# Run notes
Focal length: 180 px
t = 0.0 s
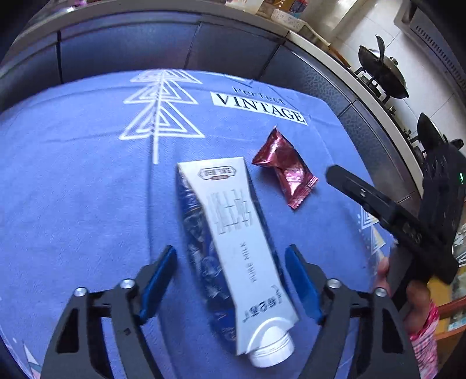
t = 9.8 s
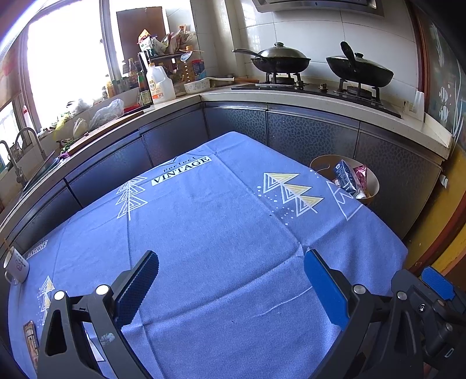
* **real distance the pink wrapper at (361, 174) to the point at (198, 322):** 49.6 cm
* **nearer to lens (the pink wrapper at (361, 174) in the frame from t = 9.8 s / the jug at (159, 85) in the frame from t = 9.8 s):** the pink wrapper
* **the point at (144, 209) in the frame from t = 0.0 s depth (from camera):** 12.8 cm
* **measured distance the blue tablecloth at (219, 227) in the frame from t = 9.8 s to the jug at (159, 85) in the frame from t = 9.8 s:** 91.6 cm
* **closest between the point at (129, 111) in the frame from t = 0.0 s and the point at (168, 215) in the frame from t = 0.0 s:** the point at (168, 215) in the frame from t = 0.0 s
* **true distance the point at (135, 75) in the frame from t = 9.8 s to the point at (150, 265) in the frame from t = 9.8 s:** 139.0 cm
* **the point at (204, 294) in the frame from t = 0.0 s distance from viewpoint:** 11.3 cm
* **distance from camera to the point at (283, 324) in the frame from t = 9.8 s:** 17.5 cm
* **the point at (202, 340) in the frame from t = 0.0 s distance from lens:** 10.3 cm
